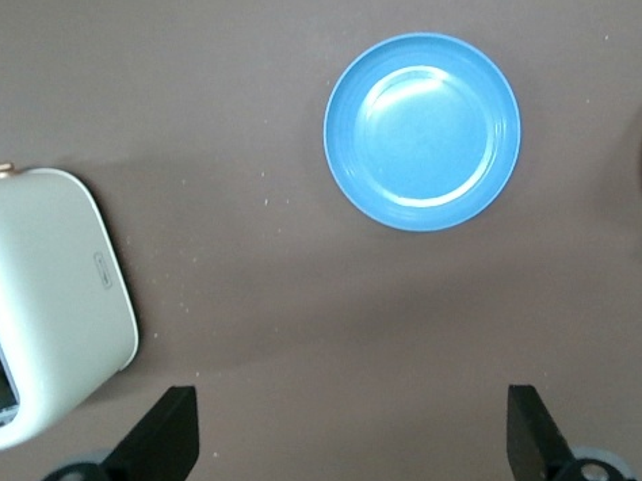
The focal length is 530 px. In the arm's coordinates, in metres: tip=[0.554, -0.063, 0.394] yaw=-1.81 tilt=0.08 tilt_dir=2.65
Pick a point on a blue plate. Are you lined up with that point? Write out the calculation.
Blue plate: at (420, 125)
Where the gripper would land: (385, 195)
Gap right in the image: about 0.037 m
Gap up in the image: about 0.072 m
Image right, in the arm's axes = (cos(yaw), sin(yaw)) = (cos(-1.81), sin(-1.81)) = (-0.237, -0.972)
Image up, in the arm's axes = (-sin(yaw), cos(yaw)) = (0.972, -0.237)
Move = gap right * image right + gap up * image up = 0.037 * (-0.237, -0.972) + 0.072 * (0.972, -0.237) = (0.061, -0.053) m
Target = tip + move = (0.554, -0.063) + (0.061, -0.053) = (0.615, -0.116) m
Distance to move = sqrt(0.061^2 + (-0.053)^2) = 0.081 m
Lined up (within 0.02 m)? 0.081 >= 0.02, so no
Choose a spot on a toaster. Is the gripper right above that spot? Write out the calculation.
Toaster: at (45, 331)
Where the gripper would land: (385, 195)
Gap right in the image: about -0.283 m
Gap up in the image: about -0.086 m
Image right, in the arm's axes = (cos(yaw), sin(yaw)) = (cos(-1.81), sin(-1.81)) = (-0.237, -0.972)
Image up, in the arm's axes = (-sin(yaw), cos(yaw)) = (0.972, -0.237)
Move = gap right * image right + gap up * image up = -0.283 * (-0.237, -0.972) + (-0.086) * (0.972, -0.237) = (-0.017, 0.295) m
Target = tip + move = (0.554, -0.063) + (-0.017, 0.295) = (0.537, 0.232) m
Distance to move = sqrt((-0.017)^2 + 0.295^2) = 0.295 m
Lined up (within 0.02 m)? 0.295 >= 0.02, so no
